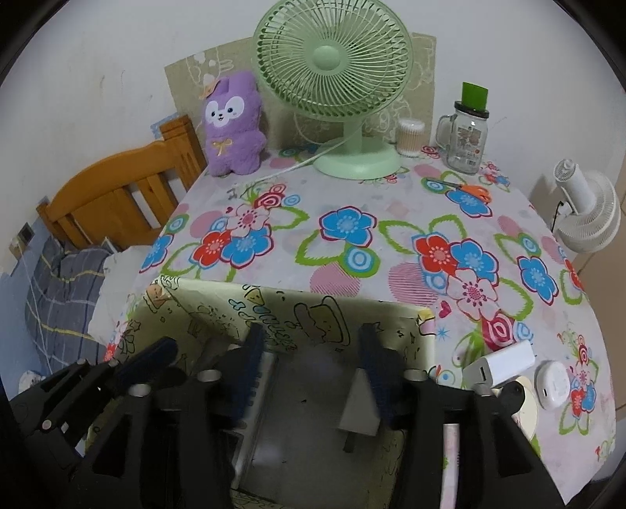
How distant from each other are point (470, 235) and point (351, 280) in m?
0.186

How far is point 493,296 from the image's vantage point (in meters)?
0.215

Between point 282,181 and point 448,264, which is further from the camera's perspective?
point 282,181

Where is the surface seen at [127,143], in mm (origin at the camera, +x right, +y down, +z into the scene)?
(-505, -342, 451)

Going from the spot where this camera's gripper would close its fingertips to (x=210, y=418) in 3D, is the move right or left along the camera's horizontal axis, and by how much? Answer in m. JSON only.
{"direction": "left", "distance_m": 0.032}

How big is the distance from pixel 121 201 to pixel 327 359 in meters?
0.766

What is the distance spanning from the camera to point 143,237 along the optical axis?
675mm

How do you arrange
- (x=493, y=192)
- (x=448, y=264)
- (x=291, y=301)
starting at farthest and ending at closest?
1. (x=493, y=192)
2. (x=448, y=264)
3. (x=291, y=301)

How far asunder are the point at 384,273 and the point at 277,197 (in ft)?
0.706

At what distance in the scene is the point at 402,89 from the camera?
240 millimetres

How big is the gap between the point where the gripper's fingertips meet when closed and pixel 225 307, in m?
0.063

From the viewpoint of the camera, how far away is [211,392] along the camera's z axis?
0.226ft

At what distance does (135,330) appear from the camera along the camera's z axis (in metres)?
0.134

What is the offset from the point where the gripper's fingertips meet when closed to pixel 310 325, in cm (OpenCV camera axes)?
(-0.1, -0.1, 1.7)

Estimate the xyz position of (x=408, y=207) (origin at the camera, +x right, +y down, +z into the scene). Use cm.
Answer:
(14.3, -8.9, 32.5)

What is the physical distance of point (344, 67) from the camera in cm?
21.4

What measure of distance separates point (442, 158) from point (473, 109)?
0.488 feet

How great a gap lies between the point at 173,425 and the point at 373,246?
0.268 m

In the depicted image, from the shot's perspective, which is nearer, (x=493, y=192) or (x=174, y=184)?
(x=493, y=192)

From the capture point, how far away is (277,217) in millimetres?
339

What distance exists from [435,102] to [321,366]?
1.856 ft

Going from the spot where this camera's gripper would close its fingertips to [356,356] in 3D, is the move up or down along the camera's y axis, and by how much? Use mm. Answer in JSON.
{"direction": "down", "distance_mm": 26}

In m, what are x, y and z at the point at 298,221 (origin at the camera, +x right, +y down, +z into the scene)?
(-0.017, -0.065, 0.327)

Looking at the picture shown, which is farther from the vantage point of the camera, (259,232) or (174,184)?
(174,184)

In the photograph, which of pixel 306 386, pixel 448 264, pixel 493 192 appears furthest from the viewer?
pixel 493 192

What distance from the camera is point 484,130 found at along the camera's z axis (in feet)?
1.002

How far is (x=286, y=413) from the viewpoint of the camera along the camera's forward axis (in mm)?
168
